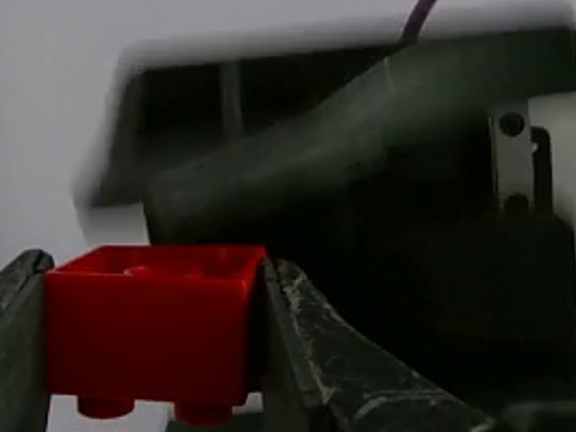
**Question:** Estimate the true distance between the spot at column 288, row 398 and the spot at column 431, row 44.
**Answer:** Close to 4.1 in.

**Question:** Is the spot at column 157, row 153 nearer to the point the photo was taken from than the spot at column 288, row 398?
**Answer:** no

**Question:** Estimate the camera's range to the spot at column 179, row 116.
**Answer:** That's 7.6 in.

